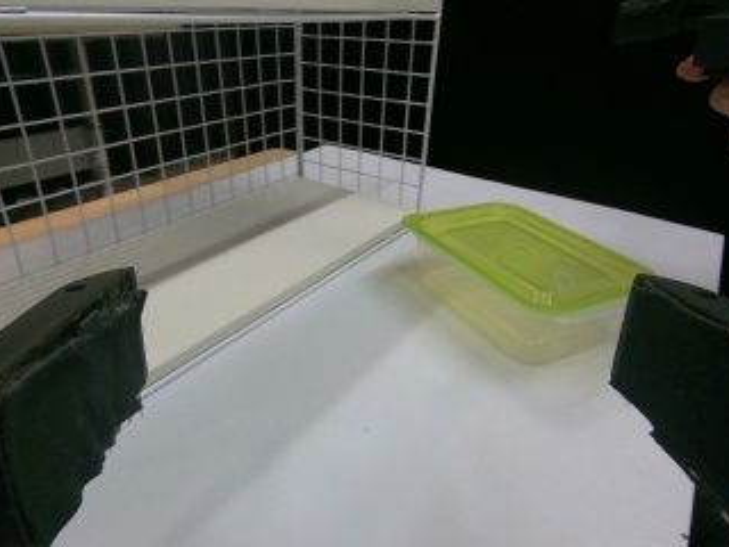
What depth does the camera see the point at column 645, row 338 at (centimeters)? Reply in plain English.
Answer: Seen from the camera, the point at column 645, row 338 lies at a depth of 8.7 centimetres.
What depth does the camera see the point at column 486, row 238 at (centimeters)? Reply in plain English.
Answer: Seen from the camera, the point at column 486, row 238 lies at a depth of 37.6 centimetres.
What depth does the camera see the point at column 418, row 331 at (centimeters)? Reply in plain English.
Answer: Seen from the camera, the point at column 418, row 331 lies at a depth of 34.2 centimetres.
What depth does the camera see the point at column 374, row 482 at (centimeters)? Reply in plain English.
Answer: Seen from the camera, the point at column 374, row 482 lies at a depth of 23.2 centimetres.
